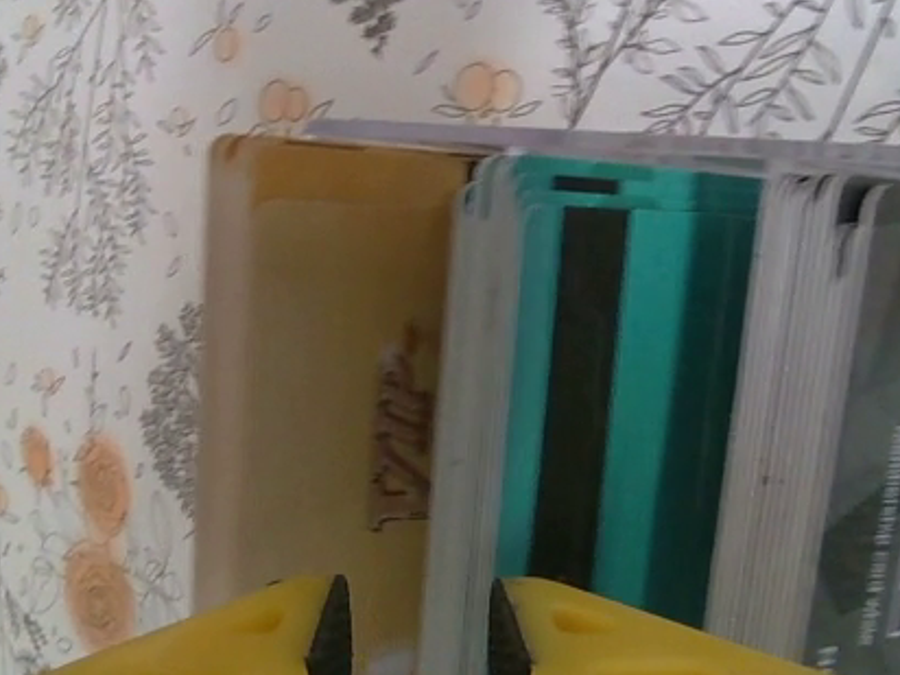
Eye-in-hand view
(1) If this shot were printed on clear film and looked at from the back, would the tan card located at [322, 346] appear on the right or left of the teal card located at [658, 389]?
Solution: right
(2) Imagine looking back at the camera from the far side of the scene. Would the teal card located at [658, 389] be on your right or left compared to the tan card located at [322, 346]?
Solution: left
